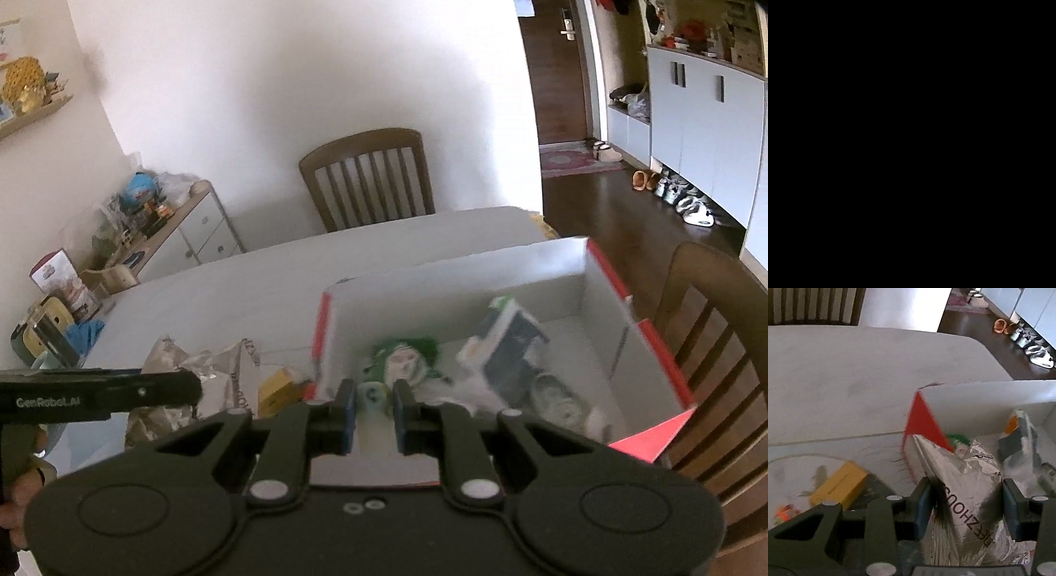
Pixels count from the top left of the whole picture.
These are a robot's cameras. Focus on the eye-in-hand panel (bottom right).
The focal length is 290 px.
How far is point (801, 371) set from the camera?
1.528ft

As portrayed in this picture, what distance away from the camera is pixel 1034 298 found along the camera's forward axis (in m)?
2.089

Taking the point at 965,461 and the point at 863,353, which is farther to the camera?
the point at 863,353

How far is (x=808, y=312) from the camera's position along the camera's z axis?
3.645 feet

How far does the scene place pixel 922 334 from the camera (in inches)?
24.83

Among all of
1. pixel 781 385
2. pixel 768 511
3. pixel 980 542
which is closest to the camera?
pixel 980 542

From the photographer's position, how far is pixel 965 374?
56.3 centimetres

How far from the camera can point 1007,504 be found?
117 mm

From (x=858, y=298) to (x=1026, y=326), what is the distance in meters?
1.740

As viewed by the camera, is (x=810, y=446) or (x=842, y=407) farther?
(x=842, y=407)

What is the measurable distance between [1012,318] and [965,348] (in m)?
2.063

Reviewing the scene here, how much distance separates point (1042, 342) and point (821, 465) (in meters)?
2.249

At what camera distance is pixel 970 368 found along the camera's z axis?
1.911 ft

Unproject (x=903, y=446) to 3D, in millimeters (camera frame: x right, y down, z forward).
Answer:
(-13, 20, 399)

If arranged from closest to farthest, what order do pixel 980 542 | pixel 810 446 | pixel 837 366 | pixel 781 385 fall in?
pixel 980 542 → pixel 810 446 → pixel 781 385 → pixel 837 366

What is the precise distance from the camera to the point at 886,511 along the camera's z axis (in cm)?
9.5

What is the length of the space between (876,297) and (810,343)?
2.605 feet

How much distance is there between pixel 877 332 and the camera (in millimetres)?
594

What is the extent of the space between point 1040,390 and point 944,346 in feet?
0.880

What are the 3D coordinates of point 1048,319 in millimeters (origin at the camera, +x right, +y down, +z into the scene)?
(1059, -897, 2008)

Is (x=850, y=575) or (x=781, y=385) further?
(x=781, y=385)

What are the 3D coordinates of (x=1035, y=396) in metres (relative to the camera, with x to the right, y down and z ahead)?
(0.190, -0.055, 0.423)

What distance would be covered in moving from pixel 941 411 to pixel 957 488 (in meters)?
0.243
